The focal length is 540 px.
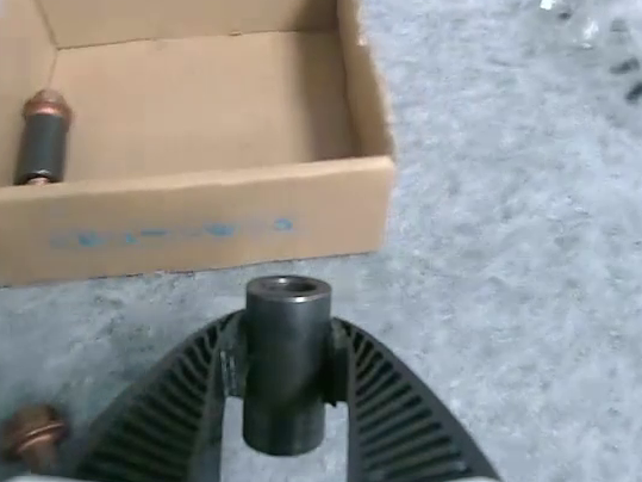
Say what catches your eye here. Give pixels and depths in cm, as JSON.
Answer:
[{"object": "dark sleeve", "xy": [287, 377], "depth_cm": 11.5}, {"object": "cardboard box", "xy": [180, 229], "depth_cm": 18.1}]

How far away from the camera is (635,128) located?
24.8 cm

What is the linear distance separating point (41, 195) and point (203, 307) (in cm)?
6.6

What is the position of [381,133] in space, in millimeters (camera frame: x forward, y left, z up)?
(186, -21, 38)

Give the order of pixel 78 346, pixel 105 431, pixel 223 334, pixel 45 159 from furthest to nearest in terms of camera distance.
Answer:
pixel 45 159, pixel 78 346, pixel 223 334, pixel 105 431

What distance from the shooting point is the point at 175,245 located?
188 mm

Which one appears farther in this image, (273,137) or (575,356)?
(273,137)

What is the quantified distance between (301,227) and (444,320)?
2.39 inches

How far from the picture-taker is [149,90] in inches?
10.23

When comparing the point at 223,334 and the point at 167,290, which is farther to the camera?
the point at 167,290

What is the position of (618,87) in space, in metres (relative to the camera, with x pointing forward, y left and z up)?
(0.264, -0.145, 0.075)

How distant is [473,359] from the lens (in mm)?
185

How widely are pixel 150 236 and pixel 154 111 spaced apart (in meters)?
0.093

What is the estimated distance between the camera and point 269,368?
11.5 centimetres

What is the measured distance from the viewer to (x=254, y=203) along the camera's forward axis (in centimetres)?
17.3

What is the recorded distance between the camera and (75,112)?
25.1 centimetres

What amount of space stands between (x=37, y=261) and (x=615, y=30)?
0.300 metres

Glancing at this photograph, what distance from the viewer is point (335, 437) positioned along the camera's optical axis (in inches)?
6.72
